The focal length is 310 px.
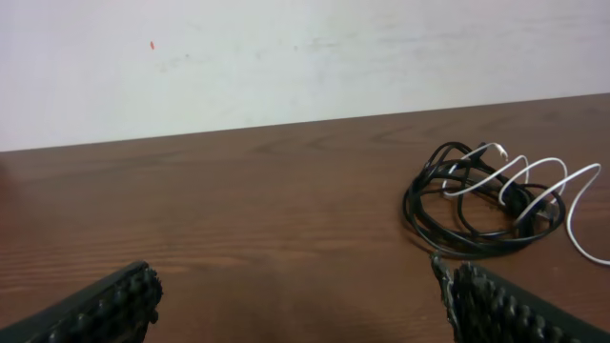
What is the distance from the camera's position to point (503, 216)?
1.147 feet

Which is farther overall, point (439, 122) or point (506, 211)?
point (439, 122)

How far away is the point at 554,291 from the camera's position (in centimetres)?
26.6

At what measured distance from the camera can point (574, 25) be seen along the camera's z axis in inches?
22.56

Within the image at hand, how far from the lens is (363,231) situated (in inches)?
13.58

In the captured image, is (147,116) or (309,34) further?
(147,116)

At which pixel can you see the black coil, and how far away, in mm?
(458,214), 341 mm

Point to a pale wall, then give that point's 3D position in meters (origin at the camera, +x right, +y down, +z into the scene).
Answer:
(286, 56), at (-0.038, -0.205, 0.549)

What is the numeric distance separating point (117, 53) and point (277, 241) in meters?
0.436

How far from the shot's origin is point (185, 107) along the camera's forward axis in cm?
57.7

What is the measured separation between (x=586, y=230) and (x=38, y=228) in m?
0.637

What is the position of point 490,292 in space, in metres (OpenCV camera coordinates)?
(0.046, 0.031, 0.078)

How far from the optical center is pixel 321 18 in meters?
0.523

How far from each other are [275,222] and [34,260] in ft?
0.879

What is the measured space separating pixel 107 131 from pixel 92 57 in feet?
0.450

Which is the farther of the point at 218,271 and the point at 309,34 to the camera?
the point at 309,34

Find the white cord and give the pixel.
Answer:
[548, 159]

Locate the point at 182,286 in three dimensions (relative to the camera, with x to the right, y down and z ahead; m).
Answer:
(-0.120, 0.110, 0.296)

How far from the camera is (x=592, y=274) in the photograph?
0.909 ft

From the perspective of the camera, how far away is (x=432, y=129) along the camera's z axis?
55.1cm
